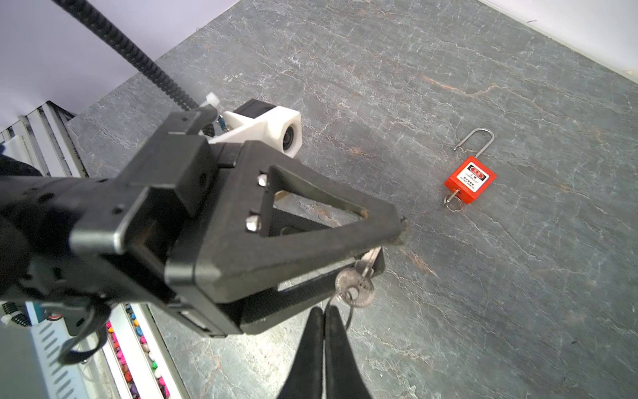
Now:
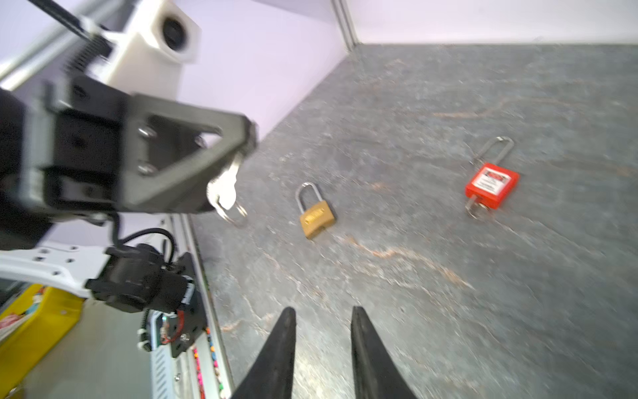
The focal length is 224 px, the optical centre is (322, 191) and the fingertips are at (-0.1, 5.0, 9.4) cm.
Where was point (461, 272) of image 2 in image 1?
[429, 260]
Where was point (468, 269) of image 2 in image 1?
[435, 258]
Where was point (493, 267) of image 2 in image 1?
[456, 258]
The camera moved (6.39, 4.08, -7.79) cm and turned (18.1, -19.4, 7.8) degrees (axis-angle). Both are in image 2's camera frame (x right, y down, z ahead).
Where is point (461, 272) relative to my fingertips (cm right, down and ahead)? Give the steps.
In image 1: (429, 260)
Lens distortion: small
Corrected for the turn = (429, 260) rotated by (-18.1, 19.4, -7.8) degrees = (604, 358)
Disparity in x = 604 - 461 = 143 px
Pixels from centre = 604 - 322 = 282 px
Depth = (focal length * move right - pixels from centre * move ahead) / disparity = (224 * 6.39 - 282 * (-7.79)) / 143 = (1431.36 - (-2196.78)) / 143 = 3628.14 / 143 = 25.4 cm
Right of the camera ~ 15.8 cm
Down from the camera ~ 8.5 cm
Offset = (right, down, depth) - fingertips = (15.8, 8.5, 25.4) - (-0.1, 5.0, 9.4) = (15.9, 3.5, 16.0) cm
Is that point where the fingertips would close? no
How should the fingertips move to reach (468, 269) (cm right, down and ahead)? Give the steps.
In image 1: (435, 258)
Lens distortion: small
Corrected for the turn = (435, 258) rotated by (-18.1, 19.4, -7.8) degrees = (615, 355)
Disparity in x = 615 - 468 = 147 px
Pixels from centre = 615 - 322 = 293 px
Depth = (focal length * move right - pixels from centre * move ahead) / disparity = (224 * 6.39 - 293 * (-7.79)) / 147 = (1431.36 - (-2282.47)) / 147 = 3713.83 / 147 = 25.3 cm
Right of the camera ~ 16.5 cm
Down from the camera ~ 8.2 cm
Offset = (right, down, depth) - fingertips = (16.5, 8.2, 25.3) - (-0.1, 5.0, 9.4) = (16.6, 3.2, 15.9) cm
Is that point where the fingertips would close? no
